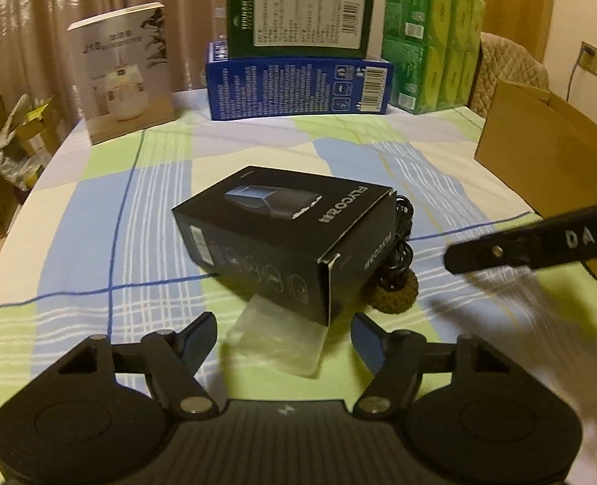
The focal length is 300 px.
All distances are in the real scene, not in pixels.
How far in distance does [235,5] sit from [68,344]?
40.0 cm

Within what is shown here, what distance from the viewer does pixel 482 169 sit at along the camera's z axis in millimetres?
360

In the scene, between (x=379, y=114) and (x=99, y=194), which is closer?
(x=99, y=194)

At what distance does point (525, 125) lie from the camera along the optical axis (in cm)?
27.8

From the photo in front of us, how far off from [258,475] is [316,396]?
0.425 feet

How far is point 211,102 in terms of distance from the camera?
0.377 meters

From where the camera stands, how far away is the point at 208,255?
0.188 meters

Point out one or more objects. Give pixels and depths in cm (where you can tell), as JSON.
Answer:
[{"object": "black product box", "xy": [286, 238], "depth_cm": 13.9}, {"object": "open cardboard box", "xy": [556, 149]}, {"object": "blue box", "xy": [299, 84], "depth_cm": 39.1}, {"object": "white box", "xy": [123, 71], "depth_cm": 30.8}, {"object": "green box", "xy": [302, 18], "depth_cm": 32.4}]

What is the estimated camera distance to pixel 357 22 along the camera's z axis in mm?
340

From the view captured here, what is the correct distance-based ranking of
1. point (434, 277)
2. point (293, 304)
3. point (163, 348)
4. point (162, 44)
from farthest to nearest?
1. point (162, 44)
2. point (434, 277)
3. point (293, 304)
4. point (163, 348)

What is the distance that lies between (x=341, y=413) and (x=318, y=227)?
0.310 ft

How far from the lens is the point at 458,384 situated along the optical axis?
63 mm

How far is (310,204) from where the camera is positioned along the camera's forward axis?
0.160 metres

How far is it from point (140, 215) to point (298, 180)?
0.528 feet

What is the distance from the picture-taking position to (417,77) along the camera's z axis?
43.4 cm

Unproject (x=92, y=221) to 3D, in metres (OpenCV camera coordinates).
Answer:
(-0.197, -0.020, 0.245)

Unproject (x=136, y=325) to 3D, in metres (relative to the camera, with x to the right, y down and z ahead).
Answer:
(-0.109, 0.056, 0.180)

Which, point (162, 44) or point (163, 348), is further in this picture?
point (162, 44)
